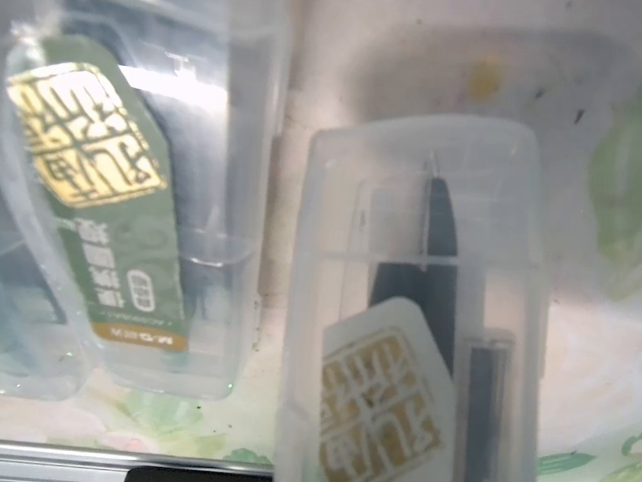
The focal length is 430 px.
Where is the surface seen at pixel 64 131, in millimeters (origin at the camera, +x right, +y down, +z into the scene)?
(-43, -17, 84)

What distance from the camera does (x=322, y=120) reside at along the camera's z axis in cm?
9.4

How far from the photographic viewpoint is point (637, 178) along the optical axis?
93mm

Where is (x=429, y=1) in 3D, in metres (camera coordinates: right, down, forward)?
(0.020, -0.039, 0.077)

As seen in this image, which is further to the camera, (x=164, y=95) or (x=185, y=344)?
(x=185, y=344)

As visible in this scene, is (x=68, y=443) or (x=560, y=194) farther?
(x=68, y=443)

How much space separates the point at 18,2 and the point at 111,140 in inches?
0.85

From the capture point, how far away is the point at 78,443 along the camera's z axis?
21.2 cm

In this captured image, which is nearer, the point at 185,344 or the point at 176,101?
the point at 176,101

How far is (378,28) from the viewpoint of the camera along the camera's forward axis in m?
0.081

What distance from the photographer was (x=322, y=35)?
0.273 ft

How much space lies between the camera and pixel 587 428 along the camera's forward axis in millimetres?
176

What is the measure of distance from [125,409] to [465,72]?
0.175 m

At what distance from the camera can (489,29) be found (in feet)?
0.257

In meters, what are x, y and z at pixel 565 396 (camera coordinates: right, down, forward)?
(0.101, 0.059, 0.160)

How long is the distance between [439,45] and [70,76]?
0.063m

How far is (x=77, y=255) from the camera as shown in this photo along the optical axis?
0.335ft

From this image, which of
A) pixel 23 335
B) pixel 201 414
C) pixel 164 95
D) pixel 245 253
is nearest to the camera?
pixel 164 95

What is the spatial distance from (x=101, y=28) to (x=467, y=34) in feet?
0.204

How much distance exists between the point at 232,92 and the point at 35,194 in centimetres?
4.4

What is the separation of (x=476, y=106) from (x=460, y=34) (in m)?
0.014

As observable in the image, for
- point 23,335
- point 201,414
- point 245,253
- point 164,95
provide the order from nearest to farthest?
point 164,95, point 245,253, point 23,335, point 201,414

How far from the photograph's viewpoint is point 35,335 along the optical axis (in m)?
0.131
